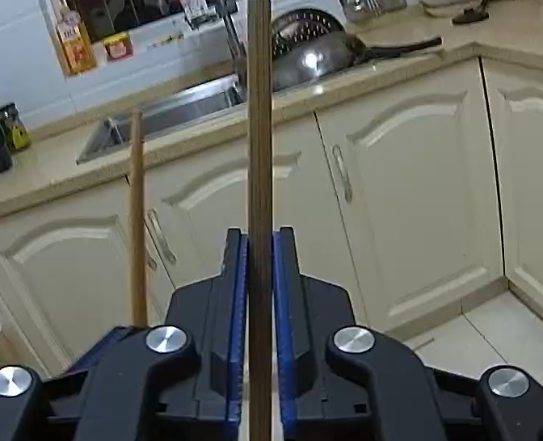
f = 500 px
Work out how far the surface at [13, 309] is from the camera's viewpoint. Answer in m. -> 1.126 m
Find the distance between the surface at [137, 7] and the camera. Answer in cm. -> 150.0 cm
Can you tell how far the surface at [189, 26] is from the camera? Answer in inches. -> 59.0 in
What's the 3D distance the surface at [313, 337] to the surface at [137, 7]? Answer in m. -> 1.644 m
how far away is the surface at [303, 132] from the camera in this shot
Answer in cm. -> 107.6 cm
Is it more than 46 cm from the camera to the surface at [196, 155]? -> Yes
